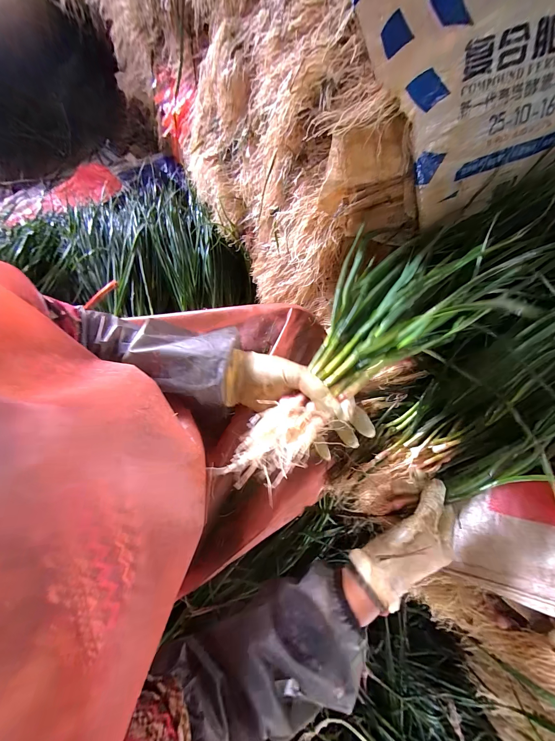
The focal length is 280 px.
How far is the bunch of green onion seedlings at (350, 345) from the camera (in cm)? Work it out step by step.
Opposite edges: (215, 474), (519, 255)
True size ≈ 42.3 cm
Size in the image = sqrt((519 - 215)^2 + (474 - 255)^2) = 375 px
Distance = focal length * true size / size in the image = 280 * 42.3 / 375 = 31.6 cm
